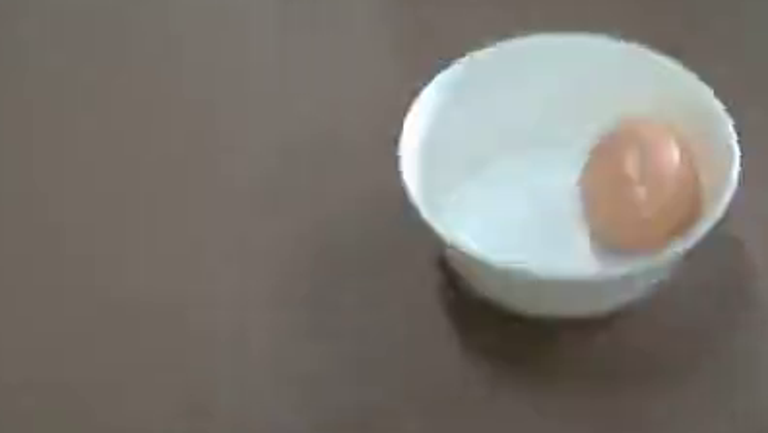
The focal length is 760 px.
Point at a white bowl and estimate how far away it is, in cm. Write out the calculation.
Position in the image: (495, 142)
Endpoints: (462, 59), (672, 270)
Apparent size = √((672 - 462)² + (270 - 59)²) = 298 px
Real size ≈ 10.9 cm
Depth = focal length · real size / apparent size = 760 · 10.9 / 298 = 27.8 cm
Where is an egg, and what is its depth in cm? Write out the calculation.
Position in the image: (639, 177)
Endpoints: (580, 185), (699, 185)
Apparent size = 699 - 580 = 119 px
Real size ≈ 4.2 cm
Depth = focal length · real size / apparent size = 760 · 4.2 / 119 = 26.8 cm
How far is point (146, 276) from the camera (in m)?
0.314
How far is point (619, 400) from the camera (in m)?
0.263
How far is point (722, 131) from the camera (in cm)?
26.5
